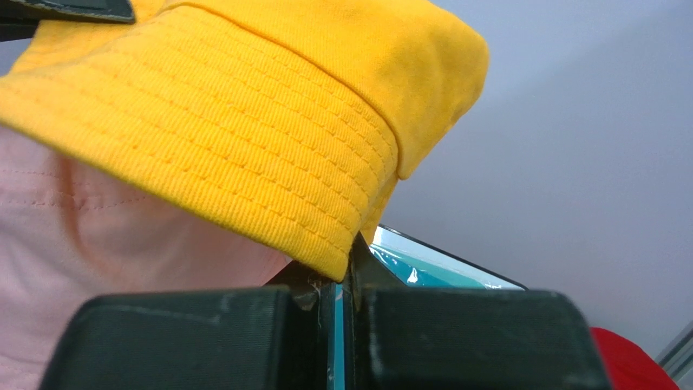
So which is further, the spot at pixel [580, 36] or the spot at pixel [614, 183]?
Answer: the spot at pixel [614, 183]
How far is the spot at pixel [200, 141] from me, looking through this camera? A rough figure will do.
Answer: 4 in
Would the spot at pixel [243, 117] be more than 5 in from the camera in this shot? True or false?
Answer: false
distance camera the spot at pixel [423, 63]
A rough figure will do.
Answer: 5 in
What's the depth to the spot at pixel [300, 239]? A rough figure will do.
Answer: 4 in
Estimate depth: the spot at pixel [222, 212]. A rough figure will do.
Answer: 3 in
